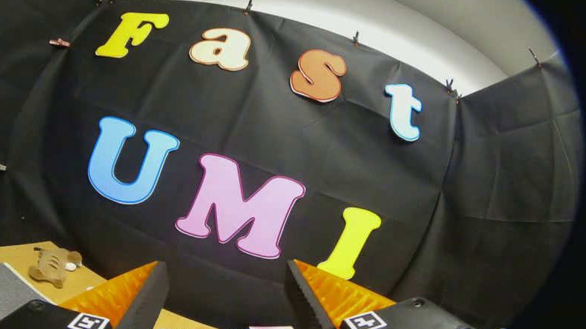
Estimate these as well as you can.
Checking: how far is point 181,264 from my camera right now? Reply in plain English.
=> Seen from the camera, point 181,264 lies at a depth of 71.3 centimeters.
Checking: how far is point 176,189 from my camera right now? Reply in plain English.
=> Seen from the camera, point 176,189 lies at a depth of 75.0 centimeters.
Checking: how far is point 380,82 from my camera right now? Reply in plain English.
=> Seen from the camera, point 380,82 lies at a depth of 98.0 centimeters.
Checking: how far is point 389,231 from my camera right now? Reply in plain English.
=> Seen from the camera, point 389,231 lies at a depth of 90.2 centimeters.
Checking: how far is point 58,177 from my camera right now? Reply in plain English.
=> Seen from the camera, point 58,177 lies at a depth of 66.3 centimeters.
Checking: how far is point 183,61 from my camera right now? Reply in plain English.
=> Seen from the camera, point 183,61 lies at a depth of 82.9 centimeters.
